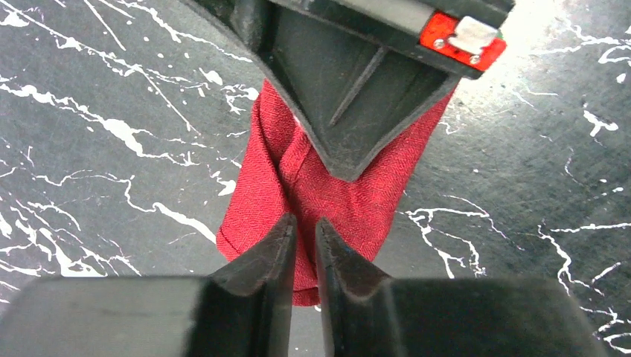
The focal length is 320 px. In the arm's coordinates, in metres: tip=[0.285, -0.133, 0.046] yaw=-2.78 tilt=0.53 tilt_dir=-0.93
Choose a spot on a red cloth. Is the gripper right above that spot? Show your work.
Red cloth: at (286, 184)
Where the gripper would land: (307, 211)
Error right in the picture ≈ -0.010 m
Error up in the picture ≈ 0.014 m
Picture right, in the arm's axes = (cos(yaw), sin(yaw)) = (cos(-2.78), sin(-2.78)) = (-0.935, -0.354)
Picture up, in the arm's axes = (-sin(yaw), cos(yaw)) = (0.354, -0.935)
Move = error right × picture right + error up × picture up = -0.010 × (-0.935, -0.354) + 0.014 × (0.354, -0.935) = (0.014, -0.010) m
New position = tip + move = (0.285, -0.133) + (0.014, -0.010) = (0.299, -0.143) m
Distance to move = √(0.014² + (-0.010)²) = 0.017 m
Lined up (within 0.02 m)? 0.017 < 0.02, so yes
